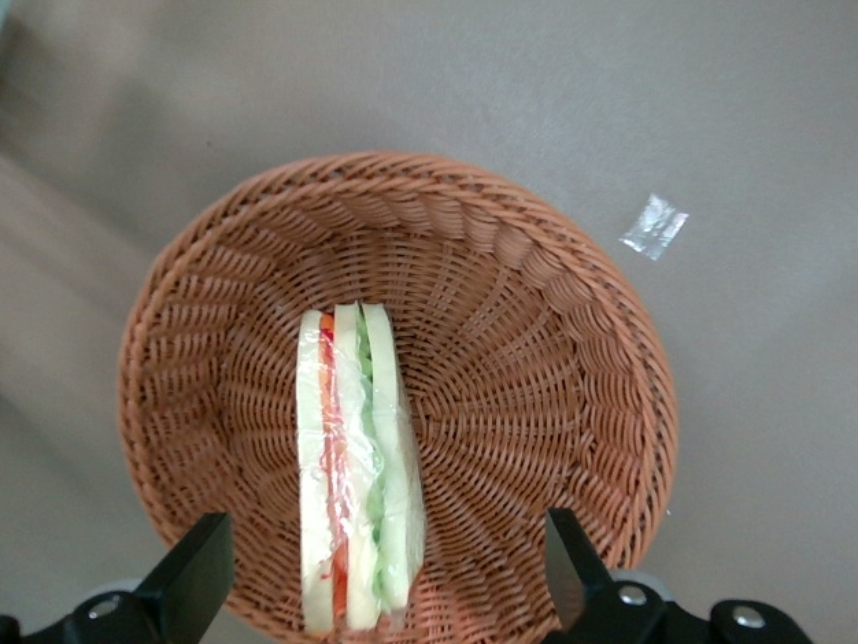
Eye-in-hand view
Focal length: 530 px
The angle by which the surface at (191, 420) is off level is 64 deg.
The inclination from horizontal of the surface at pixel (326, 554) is 42 deg.
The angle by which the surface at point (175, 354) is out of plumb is 28 deg.
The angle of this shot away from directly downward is 15 deg.
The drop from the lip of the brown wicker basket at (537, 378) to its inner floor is 47 mm.
